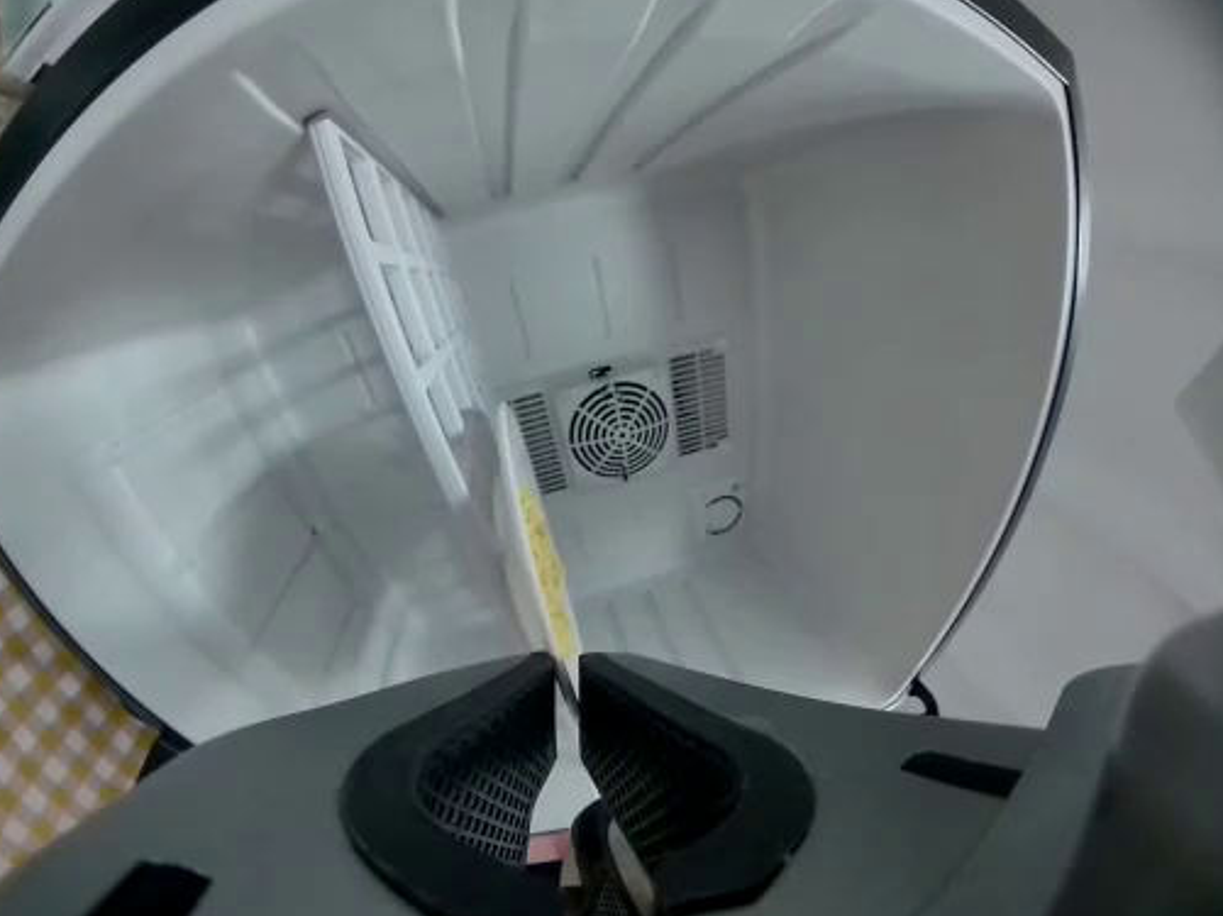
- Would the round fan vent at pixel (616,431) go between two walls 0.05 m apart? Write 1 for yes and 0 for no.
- 0
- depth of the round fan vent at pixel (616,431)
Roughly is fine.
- That's 0.28 m.
